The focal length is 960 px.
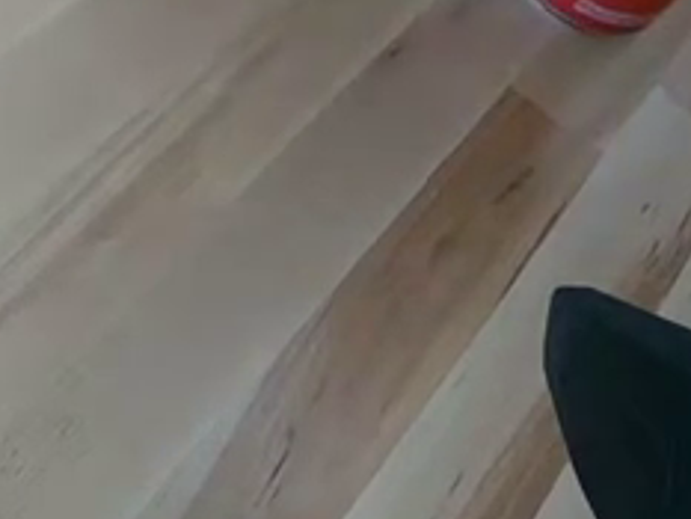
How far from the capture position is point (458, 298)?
33.5cm

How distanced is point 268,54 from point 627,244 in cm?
14.5

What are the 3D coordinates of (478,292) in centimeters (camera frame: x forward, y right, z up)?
(33.9, 4.3, -1.0)

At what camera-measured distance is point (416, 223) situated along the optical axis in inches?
13.46

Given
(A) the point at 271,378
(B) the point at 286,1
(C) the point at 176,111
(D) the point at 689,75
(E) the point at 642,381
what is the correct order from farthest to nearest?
(D) the point at 689,75 > (B) the point at 286,1 > (C) the point at 176,111 > (A) the point at 271,378 > (E) the point at 642,381

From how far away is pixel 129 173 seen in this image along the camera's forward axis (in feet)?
1.011

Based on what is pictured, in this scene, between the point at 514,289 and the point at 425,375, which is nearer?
the point at 425,375

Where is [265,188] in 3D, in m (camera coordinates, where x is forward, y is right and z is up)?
(0.325, -0.028, 0.024)

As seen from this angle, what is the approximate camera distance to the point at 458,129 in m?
0.367

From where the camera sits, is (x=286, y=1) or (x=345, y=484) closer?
(x=345, y=484)

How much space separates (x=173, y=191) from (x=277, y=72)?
0.066 meters

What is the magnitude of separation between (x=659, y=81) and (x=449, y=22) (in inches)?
3.58

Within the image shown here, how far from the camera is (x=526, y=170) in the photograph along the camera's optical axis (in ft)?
1.212

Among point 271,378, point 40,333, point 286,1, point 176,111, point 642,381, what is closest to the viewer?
point 642,381

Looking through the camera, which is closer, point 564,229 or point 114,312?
point 114,312

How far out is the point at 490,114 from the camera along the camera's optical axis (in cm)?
37.5

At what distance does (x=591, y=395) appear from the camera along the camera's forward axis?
4.11 inches

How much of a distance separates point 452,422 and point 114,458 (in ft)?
0.350

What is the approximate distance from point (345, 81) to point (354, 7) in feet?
0.120

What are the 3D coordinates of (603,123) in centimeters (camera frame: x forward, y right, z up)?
(39.4, 9.7, 5.4)

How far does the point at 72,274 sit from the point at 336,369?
0.087m

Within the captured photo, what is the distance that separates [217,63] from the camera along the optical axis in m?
0.340

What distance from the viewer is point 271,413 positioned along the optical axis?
29.3 centimetres
